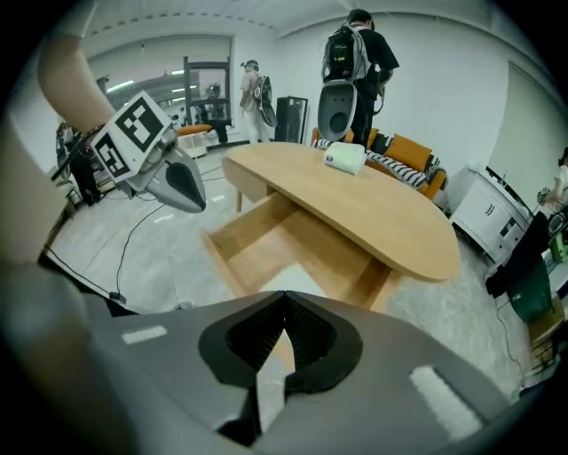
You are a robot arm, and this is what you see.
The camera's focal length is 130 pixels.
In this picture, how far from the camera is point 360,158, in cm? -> 39 centimetres
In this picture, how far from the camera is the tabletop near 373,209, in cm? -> 27 centimetres
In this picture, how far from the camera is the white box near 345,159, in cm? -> 41 centimetres
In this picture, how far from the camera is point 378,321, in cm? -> 5 centimetres
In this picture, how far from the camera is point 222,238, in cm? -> 29 centimetres
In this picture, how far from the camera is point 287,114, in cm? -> 212 centimetres
